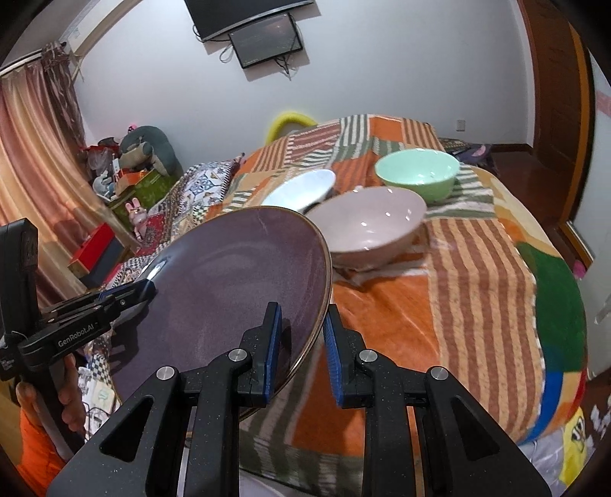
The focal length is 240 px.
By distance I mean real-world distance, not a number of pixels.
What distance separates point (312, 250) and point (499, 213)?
1.019 feet

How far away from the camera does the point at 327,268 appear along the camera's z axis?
0.414ft

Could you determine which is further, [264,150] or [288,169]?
[264,150]

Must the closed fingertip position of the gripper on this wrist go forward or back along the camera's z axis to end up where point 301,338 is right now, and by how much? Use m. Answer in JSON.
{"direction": "back", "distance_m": 0.022}

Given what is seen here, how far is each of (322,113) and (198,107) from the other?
86.9 cm

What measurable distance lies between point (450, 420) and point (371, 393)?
0.090 ft

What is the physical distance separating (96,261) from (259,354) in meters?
1.156

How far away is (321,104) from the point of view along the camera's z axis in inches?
52.25

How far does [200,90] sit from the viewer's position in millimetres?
1237

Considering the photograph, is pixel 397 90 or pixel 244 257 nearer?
pixel 244 257

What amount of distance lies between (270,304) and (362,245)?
219mm

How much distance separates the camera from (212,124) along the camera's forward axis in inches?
56.28

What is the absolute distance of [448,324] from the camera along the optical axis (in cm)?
18.5

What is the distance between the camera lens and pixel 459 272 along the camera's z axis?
20.4 centimetres

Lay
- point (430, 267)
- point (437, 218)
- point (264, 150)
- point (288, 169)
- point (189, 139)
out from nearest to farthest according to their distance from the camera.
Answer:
point (430, 267) < point (437, 218) < point (288, 169) < point (264, 150) < point (189, 139)

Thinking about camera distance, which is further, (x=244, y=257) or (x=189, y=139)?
(x=189, y=139)

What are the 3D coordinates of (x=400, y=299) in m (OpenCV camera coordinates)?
(0.100, 0.045, 0.216)

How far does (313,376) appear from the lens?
200 mm

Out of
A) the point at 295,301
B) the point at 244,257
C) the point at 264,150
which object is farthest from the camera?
the point at 264,150

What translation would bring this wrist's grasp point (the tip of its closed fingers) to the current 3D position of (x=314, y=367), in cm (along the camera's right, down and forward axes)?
(1.3, 7.1, 7.7)

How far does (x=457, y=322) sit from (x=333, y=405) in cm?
13.9

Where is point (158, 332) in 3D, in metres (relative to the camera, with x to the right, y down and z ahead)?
(-0.109, 0.061, 0.152)

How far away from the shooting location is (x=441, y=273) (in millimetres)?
213

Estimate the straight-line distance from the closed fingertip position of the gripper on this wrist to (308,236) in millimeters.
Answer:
52

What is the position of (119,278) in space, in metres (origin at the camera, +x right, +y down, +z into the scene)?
(-0.695, 0.095, 0.719)

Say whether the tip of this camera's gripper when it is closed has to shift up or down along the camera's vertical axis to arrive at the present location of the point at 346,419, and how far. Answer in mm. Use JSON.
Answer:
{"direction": "down", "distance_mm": 101}

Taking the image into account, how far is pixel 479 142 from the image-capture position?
1339 millimetres
